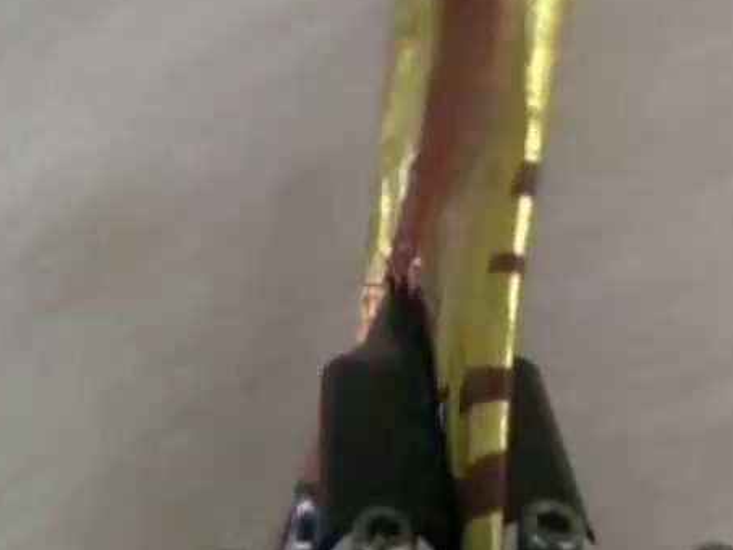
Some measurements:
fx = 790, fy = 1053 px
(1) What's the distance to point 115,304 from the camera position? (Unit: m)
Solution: 0.154 metres
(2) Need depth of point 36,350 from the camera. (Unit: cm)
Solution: 14.9 centimetres
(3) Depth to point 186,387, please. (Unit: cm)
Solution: 15.1 centimetres
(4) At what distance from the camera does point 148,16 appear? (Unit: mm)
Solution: 175 millimetres
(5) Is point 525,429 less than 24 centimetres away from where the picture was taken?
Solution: yes
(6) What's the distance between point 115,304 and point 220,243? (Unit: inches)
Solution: 0.9 inches
